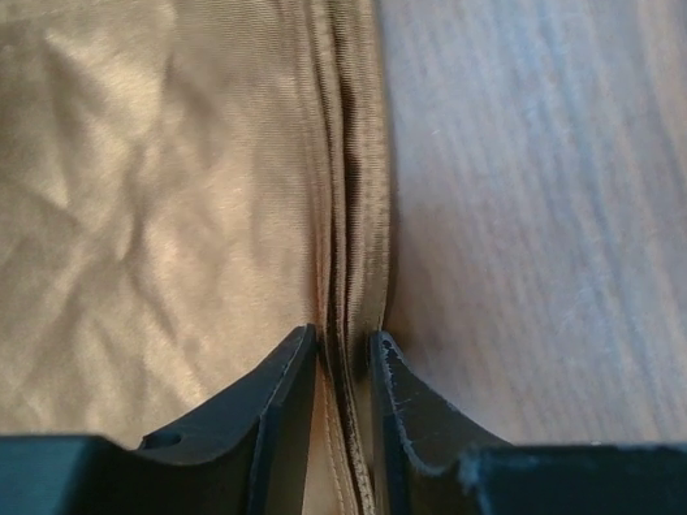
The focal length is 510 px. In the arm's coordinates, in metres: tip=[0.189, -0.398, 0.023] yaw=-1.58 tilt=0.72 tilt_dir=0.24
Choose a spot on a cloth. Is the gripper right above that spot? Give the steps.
Cloth: pixel (167, 146)
Going straight down, the gripper lands at: (345, 337)
Gap right in the image: about -0.055 m
Gap up in the image: about 0.056 m
Image right, in the arm's axes = (cos(yaw), sin(yaw)) = (cos(-1.58), sin(-1.58)) = (-0.009, -1.000)
Image up, in the arm's axes = (-sin(yaw), cos(yaw)) = (1.000, -0.009)
Move = gap right * image right + gap up * image up = -0.055 * (-0.009, -1.000) + 0.056 * (1.000, -0.009) = (0.056, 0.054) m
Target = tip + move = (0.189, -0.398) + (0.056, 0.054) = (0.245, -0.344) m
Distance to move = sqrt(0.056^2 + 0.054^2) = 0.078 m
Lined up (within 0.02 m)? 0.078 >= 0.02, so no
